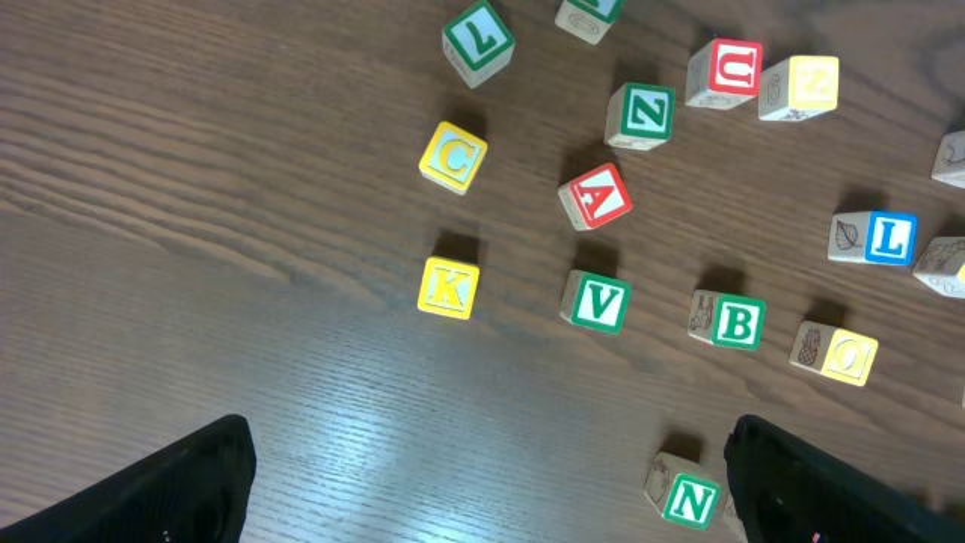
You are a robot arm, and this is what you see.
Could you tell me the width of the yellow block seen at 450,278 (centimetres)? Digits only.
2.9
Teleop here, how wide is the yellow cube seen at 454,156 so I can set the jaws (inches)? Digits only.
1.2
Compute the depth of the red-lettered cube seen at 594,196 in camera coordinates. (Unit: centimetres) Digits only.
27.6
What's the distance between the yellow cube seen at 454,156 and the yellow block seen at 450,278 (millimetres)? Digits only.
67
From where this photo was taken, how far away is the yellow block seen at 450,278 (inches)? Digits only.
10.8
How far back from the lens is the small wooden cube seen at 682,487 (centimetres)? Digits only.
28.9
